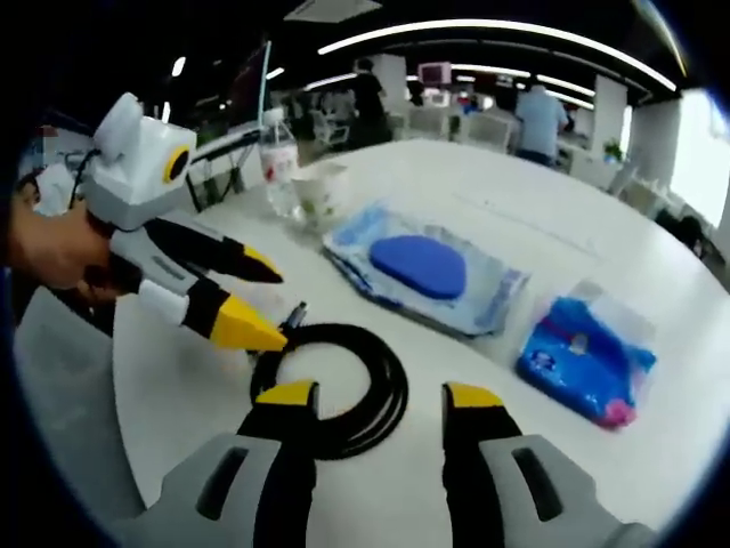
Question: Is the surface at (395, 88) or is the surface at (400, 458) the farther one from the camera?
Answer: The surface at (395, 88), I'd say.

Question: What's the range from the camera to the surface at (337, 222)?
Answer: I'd estimate 12.0 inches.

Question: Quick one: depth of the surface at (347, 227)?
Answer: I'd estimate 11.1 inches.

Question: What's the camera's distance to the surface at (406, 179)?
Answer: About 18.5 inches.

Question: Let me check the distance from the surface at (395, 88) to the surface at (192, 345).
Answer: My estimate is 203.2 inches.

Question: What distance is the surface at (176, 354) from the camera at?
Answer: Approximately 6.7 inches.

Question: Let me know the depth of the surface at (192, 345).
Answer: 7.1 inches from the camera.

